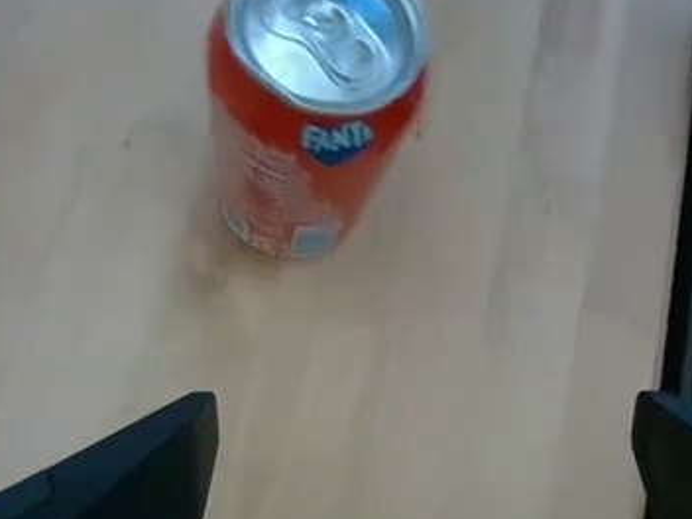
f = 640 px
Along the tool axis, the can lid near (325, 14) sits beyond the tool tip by 9.2 cm.
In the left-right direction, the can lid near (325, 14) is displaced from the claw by 2.0 cm to the left.
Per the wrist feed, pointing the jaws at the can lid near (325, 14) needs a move up.
